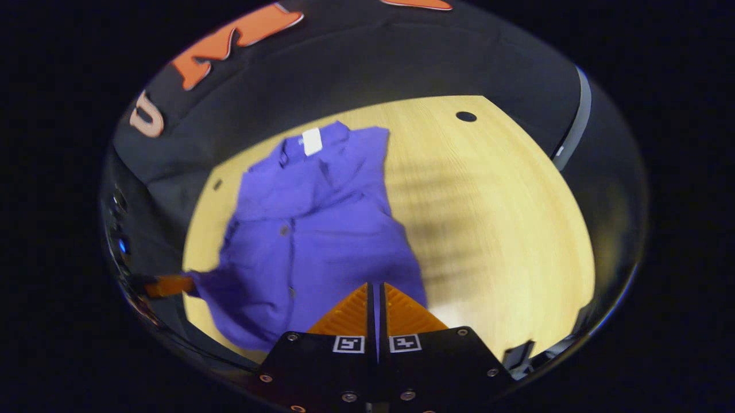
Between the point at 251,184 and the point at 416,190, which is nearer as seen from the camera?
the point at 416,190

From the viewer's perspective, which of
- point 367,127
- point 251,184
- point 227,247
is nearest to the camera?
point 227,247

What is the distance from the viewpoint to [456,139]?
334mm

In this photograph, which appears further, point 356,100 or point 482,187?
point 356,100

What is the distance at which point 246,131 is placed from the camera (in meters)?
0.44

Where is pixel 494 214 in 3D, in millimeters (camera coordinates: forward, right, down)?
(237, 195, 6)

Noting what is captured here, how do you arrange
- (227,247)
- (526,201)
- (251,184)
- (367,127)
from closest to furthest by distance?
(526,201), (227,247), (251,184), (367,127)

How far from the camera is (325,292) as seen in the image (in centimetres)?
22.8

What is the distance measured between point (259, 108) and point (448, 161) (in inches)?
19.86

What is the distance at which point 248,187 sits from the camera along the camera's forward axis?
1.219 feet

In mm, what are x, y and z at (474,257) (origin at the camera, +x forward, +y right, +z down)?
(217, 145, 71)

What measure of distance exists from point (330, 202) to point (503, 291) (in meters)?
0.31

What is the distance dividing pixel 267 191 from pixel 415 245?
306mm

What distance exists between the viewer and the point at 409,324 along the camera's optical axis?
0.270 feet

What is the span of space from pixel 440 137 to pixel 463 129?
0.234 feet

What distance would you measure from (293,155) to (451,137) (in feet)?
1.24

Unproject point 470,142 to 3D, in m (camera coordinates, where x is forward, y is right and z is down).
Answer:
(0.322, 0.216, -0.166)

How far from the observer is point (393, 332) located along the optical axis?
7.5cm

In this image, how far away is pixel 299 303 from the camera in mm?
225

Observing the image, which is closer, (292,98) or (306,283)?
(306,283)

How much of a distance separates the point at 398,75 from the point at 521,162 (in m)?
0.38

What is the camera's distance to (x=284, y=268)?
0.26 m

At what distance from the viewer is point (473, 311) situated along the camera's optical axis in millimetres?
180
